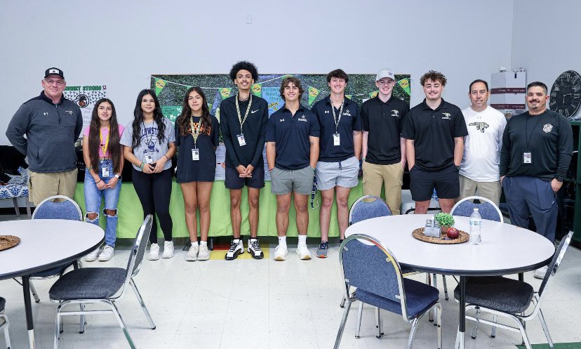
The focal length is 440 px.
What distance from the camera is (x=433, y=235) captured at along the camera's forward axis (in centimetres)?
255

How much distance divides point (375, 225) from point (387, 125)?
5.29ft

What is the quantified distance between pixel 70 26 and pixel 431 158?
204 inches

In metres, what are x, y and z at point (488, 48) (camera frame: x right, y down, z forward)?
(2.83, -1.80, 6.33)

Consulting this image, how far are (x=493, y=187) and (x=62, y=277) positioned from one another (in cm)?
356

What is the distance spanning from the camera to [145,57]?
20.2 feet

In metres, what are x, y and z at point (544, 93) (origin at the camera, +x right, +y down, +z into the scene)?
(2.14, -0.68, 3.74)

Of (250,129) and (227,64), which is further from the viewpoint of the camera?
(227,64)

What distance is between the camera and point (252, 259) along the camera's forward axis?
14.4 feet

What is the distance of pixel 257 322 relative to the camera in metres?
3.04

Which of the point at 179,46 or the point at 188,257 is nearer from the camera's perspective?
the point at 188,257

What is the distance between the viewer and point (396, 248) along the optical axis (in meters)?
2.34

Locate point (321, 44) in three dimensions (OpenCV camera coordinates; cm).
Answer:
(43, -180, 618)

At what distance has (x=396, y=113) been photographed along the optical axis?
421cm

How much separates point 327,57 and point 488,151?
2883 mm

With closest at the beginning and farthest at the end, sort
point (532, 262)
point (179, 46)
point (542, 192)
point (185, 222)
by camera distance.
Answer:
1. point (532, 262)
2. point (542, 192)
3. point (185, 222)
4. point (179, 46)

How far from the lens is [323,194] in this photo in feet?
14.6

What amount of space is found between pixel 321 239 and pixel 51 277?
250cm

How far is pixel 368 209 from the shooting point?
10.3 ft

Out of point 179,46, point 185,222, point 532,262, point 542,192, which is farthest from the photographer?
point 179,46

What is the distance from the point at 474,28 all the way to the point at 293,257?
4.29 metres

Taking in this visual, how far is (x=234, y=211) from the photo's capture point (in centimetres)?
448

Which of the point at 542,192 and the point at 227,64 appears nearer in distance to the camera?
the point at 542,192
